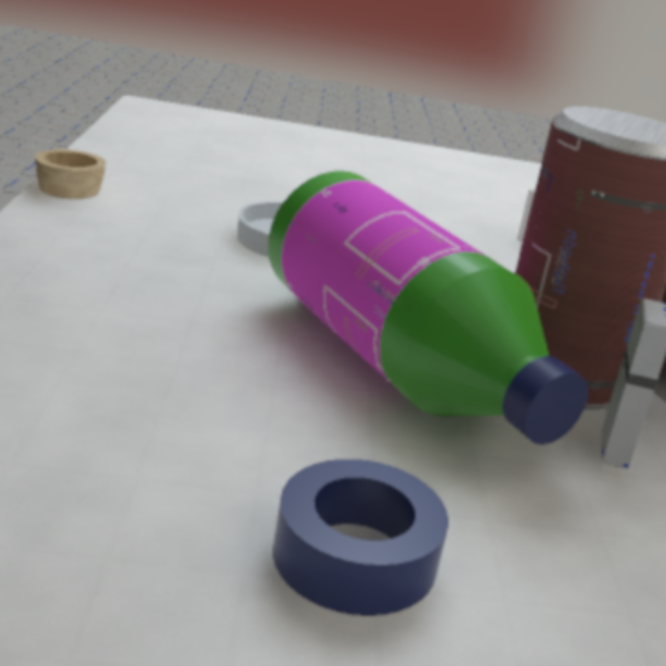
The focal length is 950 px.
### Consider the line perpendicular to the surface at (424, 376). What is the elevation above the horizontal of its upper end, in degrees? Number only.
11

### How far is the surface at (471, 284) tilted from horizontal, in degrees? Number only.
35

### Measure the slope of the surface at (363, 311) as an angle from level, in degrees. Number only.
86

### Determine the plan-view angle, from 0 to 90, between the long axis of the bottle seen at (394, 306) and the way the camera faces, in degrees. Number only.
34

